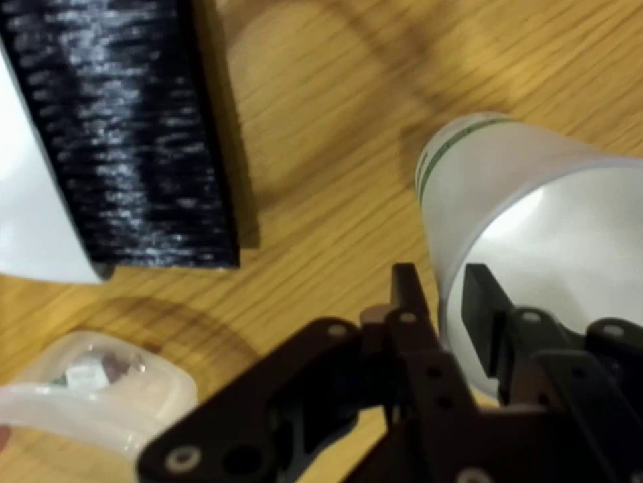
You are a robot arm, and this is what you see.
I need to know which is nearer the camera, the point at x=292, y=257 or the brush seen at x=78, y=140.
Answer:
brush seen at x=78, y=140
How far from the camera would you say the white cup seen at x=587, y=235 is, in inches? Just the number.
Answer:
7.9
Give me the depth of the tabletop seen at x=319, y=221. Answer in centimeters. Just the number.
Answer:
24.5
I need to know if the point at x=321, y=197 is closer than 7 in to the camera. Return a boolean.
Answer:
false
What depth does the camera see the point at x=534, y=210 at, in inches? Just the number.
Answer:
8.8
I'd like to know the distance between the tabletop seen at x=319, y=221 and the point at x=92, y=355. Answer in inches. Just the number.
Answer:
5.3
